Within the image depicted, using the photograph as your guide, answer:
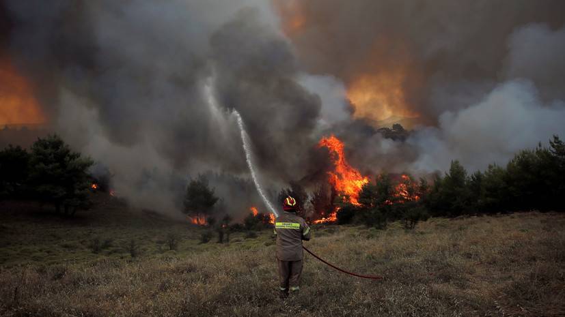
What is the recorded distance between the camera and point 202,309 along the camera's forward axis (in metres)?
6.99

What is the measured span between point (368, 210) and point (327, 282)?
4473 cm

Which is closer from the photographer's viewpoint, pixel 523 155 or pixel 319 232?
pixel 319 232

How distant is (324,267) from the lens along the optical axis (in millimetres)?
11414

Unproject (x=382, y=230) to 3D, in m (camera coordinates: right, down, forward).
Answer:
(9.33, 6.71, 29.11)

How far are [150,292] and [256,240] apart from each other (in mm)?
21146

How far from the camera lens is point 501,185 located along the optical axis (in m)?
45.5

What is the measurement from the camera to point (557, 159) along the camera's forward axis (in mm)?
39531

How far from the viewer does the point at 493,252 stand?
11.5m

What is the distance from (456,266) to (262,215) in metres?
45.7

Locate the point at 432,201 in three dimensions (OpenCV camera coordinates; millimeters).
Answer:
(26821, 7716, 55812)

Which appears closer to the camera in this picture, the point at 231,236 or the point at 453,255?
the point at 453,255

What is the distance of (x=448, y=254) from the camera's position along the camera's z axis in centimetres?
1188

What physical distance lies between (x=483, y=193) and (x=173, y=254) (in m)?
47.9

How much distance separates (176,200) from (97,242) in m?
42.7

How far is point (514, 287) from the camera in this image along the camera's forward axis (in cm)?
773

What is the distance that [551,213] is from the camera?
34375mm

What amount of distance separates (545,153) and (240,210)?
53.7 meters

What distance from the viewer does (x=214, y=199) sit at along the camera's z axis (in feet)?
199

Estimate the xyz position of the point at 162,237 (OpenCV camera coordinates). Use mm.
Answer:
(-13300, 8766, 34438)

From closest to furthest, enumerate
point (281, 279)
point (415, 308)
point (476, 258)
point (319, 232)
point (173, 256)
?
1. point (415, 308)
2. point (281, 279)
3. point (476, 258)
4. point (173, 256)
5. point (319, 232)

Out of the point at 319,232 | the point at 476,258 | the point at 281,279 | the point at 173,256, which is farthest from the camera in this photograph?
the point at 319,232
